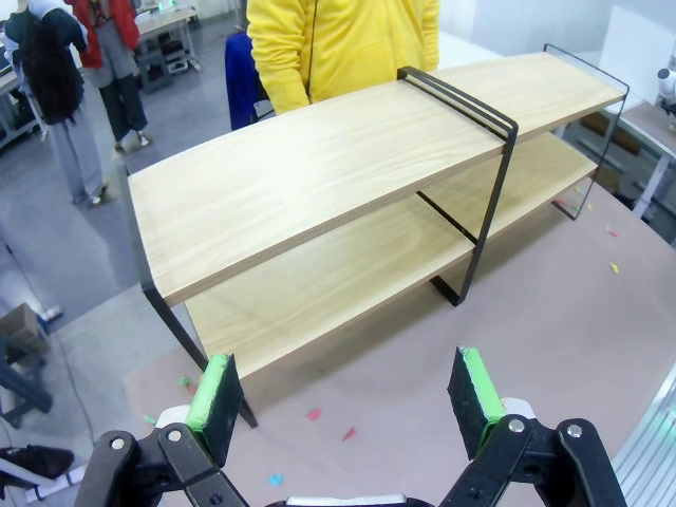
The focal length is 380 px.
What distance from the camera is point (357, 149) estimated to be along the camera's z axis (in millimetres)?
394

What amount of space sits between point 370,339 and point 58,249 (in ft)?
7.41

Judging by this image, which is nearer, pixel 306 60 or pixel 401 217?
pixel 401 217

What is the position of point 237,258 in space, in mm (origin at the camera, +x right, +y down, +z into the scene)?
(-82, -1, 303)

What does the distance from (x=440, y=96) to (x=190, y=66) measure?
412.1 cm

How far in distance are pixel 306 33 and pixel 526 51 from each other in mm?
1770

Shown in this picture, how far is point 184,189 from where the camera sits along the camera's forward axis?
0.36m

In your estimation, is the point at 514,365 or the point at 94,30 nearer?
the point at 514,365

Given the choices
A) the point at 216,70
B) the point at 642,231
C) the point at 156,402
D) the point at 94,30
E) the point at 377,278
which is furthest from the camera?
the point at 216,70

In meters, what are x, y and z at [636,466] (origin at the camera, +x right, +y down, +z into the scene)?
(0.491, 0.341, 0.421)

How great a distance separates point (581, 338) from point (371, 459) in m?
0.44

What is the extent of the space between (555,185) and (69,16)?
2.30m

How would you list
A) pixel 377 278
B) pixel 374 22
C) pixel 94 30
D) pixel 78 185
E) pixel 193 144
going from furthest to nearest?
pixel 193 144 → pixel 78 185 → pixel 94 30 → pixel 374 22 → pixel 377 278

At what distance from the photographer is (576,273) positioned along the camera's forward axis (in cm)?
69.0

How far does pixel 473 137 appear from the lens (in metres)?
0.41

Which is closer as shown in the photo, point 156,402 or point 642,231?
point 156,402

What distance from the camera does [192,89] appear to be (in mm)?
3248

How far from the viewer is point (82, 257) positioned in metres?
1.91

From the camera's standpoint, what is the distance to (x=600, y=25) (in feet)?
6.14

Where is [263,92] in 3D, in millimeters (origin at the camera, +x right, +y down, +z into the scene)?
(-506, -1135, 2410)

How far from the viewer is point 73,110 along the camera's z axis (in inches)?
67.77

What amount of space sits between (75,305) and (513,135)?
6.852 ft

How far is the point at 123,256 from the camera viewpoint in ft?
6.24
